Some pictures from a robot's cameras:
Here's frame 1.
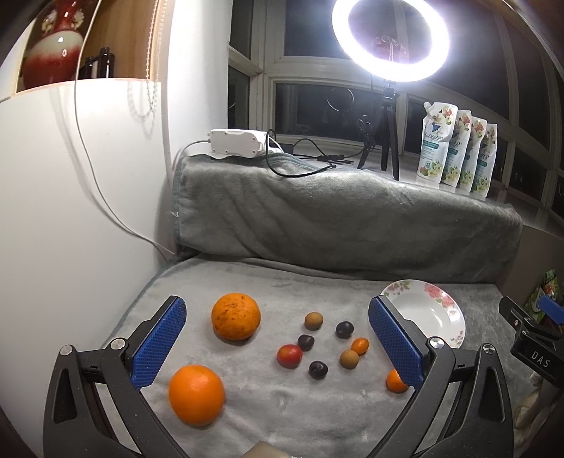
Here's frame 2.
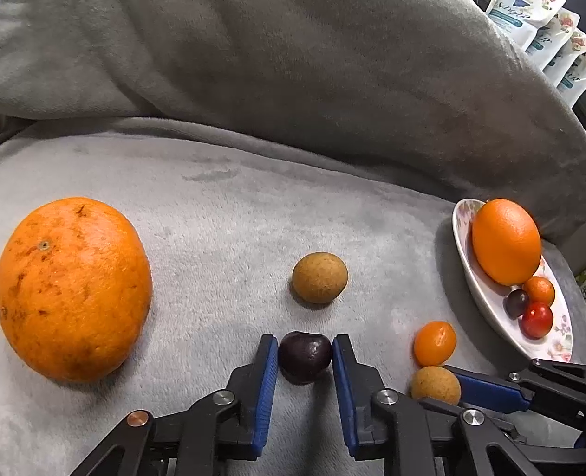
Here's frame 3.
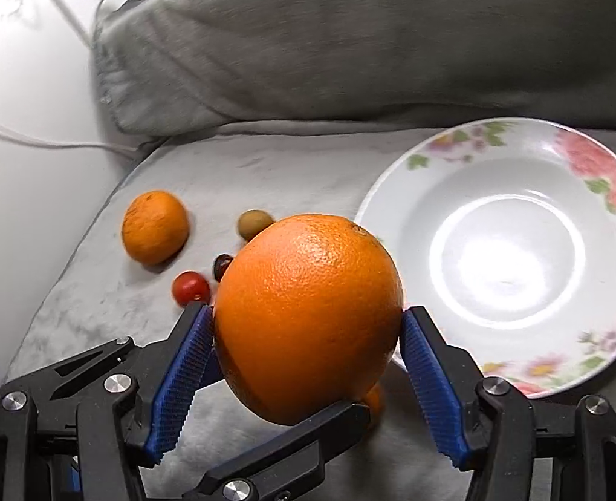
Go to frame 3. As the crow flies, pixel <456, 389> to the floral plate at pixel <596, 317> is 0.122 m.
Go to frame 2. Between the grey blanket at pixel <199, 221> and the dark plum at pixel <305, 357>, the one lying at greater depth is the grey blanket.
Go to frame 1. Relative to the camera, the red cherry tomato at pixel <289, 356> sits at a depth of 0.251 m.
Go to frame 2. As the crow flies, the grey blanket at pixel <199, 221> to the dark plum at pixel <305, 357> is 0.096 m.
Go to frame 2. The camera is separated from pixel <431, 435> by 0.057 m.
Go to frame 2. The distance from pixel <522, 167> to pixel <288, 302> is 0.313 m.
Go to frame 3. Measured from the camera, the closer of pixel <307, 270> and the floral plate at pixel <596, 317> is pixel <307, 270>.
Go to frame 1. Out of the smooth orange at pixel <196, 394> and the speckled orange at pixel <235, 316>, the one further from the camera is the speckled orange.
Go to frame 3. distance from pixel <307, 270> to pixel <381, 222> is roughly 0.135 m
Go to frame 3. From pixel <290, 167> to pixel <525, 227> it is 0.217 m.
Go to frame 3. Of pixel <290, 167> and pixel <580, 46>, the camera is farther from pixel <290, 167>.
